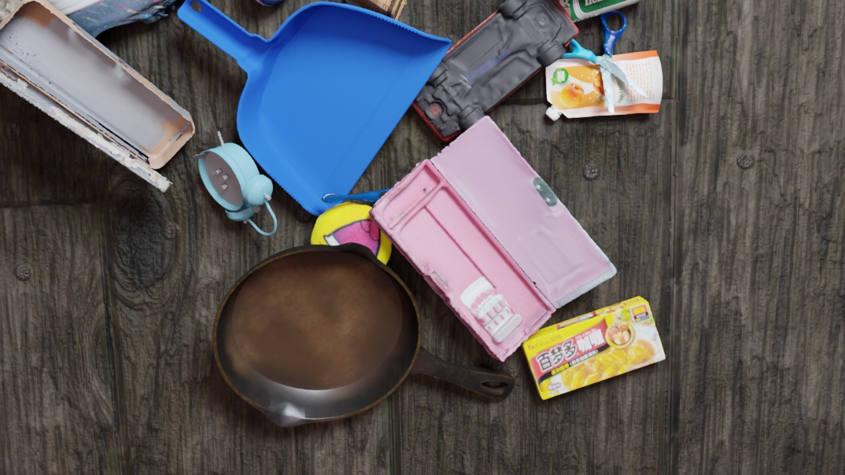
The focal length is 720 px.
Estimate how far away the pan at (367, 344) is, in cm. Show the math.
Endpoints: (254, 408), (508, 374)
True size ≈ 29.2 cm
Size in pixels = √((508 - 254)² + (408 - 374)²) = 256 px
Distance from the camera = focal length × true size / size in pixels = 720 × 29.2 / 256 = 82.1 cm
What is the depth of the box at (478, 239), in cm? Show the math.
Endpoints: (420, 161), (548, 319)
True size ≈ 22.7 cm
Size in pixels = √((548 - 420)² + (319 - 161)²) = 203 px
Distance from the camera = focal length × true size / size in pixels = 720 × 22.7 / 203 = 80.5 cm
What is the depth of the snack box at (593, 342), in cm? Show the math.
Endpoints: (529, 369), (656, 325)
True size ≈ 15.6 cm
Size in pixels = √((656 - 529)² + (369 - 325)²) = 134 px
Distance from the camera = focal length × true size / size in pixels = 720 × 15.6 / 134 = 83.8 cm
